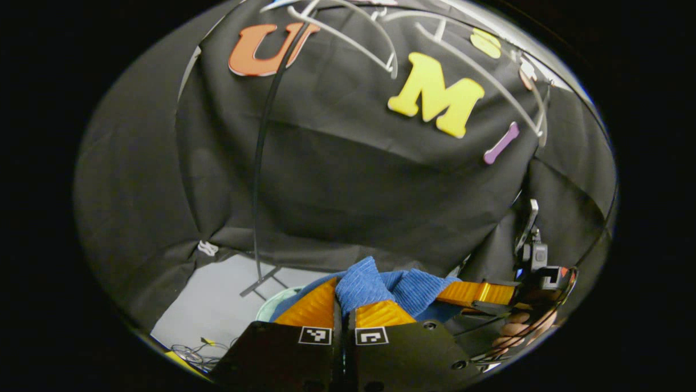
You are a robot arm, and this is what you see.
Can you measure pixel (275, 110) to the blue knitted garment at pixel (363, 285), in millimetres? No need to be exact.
The vector from pixel (275, 110) to the blue knitted garment at pixel (363, 285) has a length of 600 mm.
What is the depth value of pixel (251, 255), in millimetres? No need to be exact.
Looking through the camera, pixel (251, 255) is about 998 mm away.
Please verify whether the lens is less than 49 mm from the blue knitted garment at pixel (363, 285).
nope
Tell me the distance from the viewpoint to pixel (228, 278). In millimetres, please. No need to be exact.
Looking through the camera, pixel (228, 278) is about 789 mm away.
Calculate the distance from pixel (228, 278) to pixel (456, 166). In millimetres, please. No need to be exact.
The estimated distance from pixel (456, 166) to pixel (228, 278) is 1349 mm.
